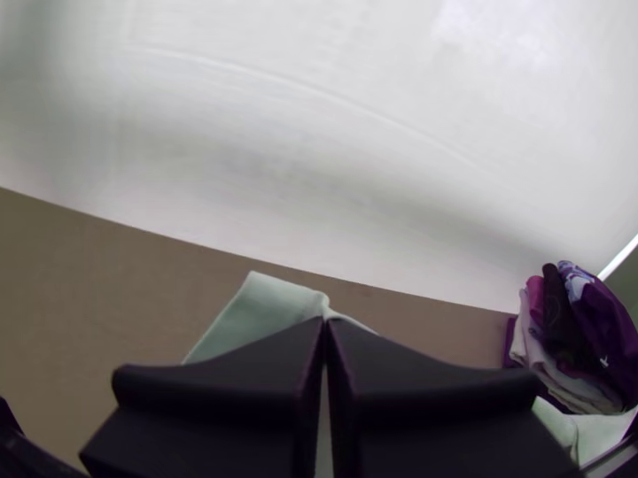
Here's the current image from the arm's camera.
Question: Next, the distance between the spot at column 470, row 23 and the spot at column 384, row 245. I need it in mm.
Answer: It comes to 352 millimetres.

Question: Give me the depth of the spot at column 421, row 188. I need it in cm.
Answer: Maybe 41.6 centimetres.

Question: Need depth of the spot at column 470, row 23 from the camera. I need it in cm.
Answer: I'd say 24.9 centimetres.

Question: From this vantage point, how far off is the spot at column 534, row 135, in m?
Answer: Roughly 0.354 metres.

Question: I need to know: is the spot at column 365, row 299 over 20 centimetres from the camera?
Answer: Yes

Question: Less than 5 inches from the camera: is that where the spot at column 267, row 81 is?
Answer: No

